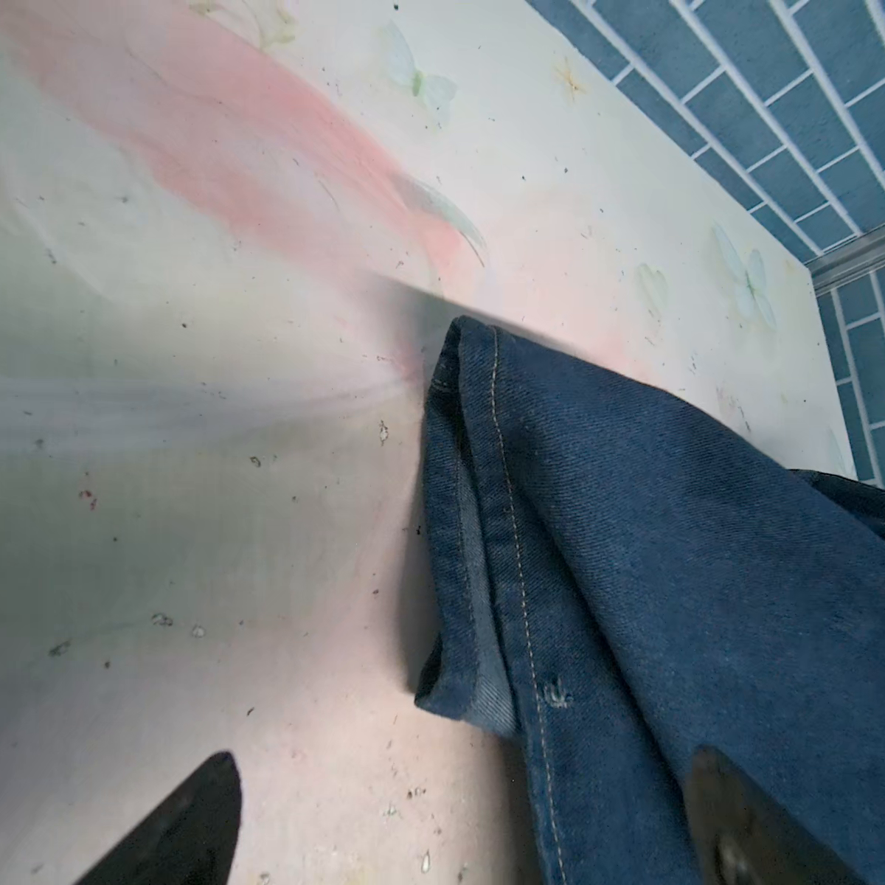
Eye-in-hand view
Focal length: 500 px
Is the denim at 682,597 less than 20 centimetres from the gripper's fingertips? yep
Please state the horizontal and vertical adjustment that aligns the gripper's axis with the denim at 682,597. right 7.9 centimetres, down 3.4 centimetres
